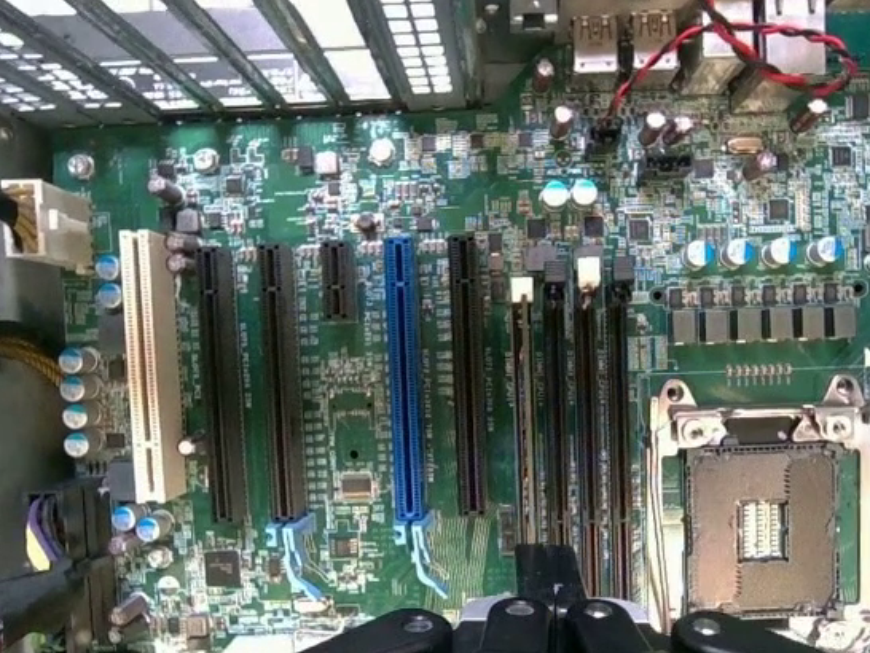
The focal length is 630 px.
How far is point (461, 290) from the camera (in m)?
0.198
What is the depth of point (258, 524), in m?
0.213
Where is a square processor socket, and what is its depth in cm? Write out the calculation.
Pixel: (760, 502)
Opposite edges: (762, 448), (762, 613)
Size in the image = 613 - 448 = 165 px
Real size: about 5.6 cm
Depth = focal length * real size / size in the image = 630 * 5.6 / 165 = 21.4 cm
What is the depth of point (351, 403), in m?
0.211
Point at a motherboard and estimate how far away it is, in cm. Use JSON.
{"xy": [381, 351], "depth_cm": 21.0}
